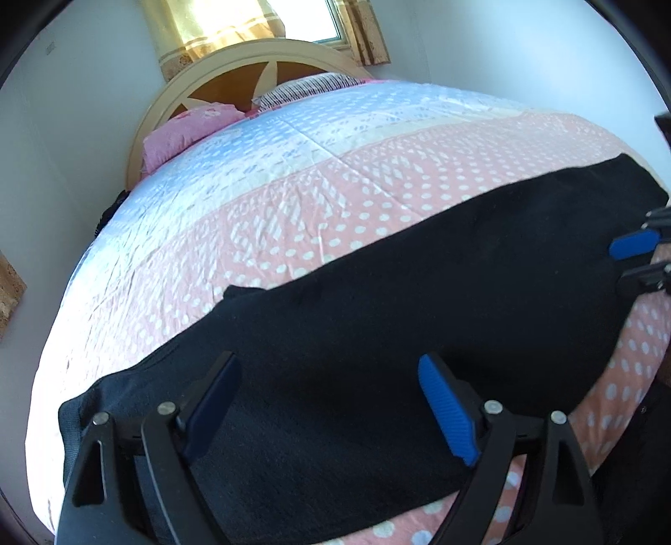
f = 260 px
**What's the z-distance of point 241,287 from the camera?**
19 cm.

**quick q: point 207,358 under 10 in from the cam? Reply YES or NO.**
YES.

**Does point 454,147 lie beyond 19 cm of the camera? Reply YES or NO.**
YES.

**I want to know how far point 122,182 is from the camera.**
131 cm.

